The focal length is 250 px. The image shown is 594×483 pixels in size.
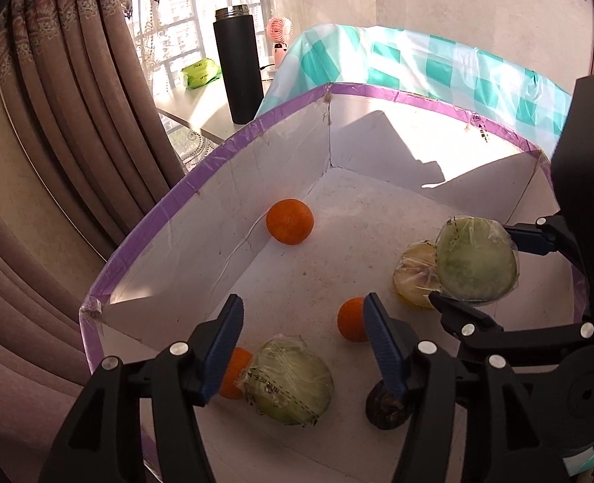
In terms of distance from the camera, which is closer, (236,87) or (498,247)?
(498,247)

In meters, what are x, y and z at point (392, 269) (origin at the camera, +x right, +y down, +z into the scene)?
(0.089, 0.027, 0.224)

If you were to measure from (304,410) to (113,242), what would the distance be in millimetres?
755

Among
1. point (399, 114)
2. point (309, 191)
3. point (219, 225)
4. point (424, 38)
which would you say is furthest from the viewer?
point (424, 38)

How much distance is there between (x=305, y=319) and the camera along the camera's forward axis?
0.207 metres

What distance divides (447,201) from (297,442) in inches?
11.43

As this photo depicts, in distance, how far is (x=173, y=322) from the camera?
179mm

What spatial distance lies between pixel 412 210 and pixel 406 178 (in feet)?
0.136

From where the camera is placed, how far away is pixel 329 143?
0.292m

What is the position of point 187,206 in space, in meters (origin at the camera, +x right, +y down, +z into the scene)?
(-0.075, -0.024, 0.162)

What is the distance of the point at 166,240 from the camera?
15.3cm

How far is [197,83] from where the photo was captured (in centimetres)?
67.0

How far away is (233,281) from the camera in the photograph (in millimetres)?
233

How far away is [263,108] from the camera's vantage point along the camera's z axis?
227mm

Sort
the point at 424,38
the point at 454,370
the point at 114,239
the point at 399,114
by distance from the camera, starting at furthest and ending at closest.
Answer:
the point at 114,239 > the point at 424,38 > the point at 399,114 > the point at 454,370

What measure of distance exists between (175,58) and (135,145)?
25.49 inches

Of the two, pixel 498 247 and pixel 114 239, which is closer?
pixel 498 247

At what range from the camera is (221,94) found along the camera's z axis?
56.4cm

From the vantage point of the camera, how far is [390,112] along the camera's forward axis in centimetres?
23.1

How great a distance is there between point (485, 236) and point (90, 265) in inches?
29.50

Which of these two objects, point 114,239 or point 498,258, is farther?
point 114,239

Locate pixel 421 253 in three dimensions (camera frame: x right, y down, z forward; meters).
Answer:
(0.102, 0.010, 0.190)

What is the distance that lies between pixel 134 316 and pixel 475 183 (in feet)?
1.109
